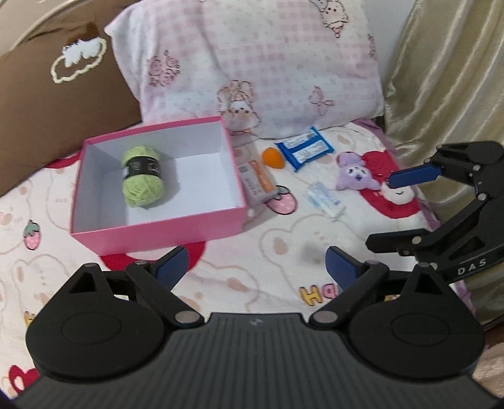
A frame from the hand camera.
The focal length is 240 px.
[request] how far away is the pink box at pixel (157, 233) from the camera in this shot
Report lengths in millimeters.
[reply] 341 millimeters
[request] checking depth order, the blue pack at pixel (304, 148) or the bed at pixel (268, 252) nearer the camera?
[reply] the bed
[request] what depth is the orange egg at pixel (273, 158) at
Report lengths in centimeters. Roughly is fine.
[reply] 51 centimeters
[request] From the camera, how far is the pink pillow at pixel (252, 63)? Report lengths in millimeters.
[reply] 459 millimeters
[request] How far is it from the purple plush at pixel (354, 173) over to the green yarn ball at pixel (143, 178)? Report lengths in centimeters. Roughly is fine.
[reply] 44 centimeters
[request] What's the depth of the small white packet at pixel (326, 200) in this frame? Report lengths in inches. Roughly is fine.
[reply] 18 inches
